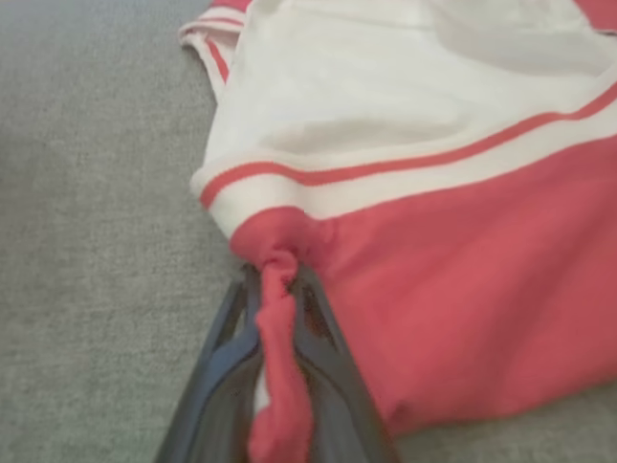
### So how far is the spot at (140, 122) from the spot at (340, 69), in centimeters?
6.7

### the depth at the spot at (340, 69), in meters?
0.153

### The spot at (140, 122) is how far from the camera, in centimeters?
14.7

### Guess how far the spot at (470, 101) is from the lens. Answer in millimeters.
144

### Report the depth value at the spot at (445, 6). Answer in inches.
7.0

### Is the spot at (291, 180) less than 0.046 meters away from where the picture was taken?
No.

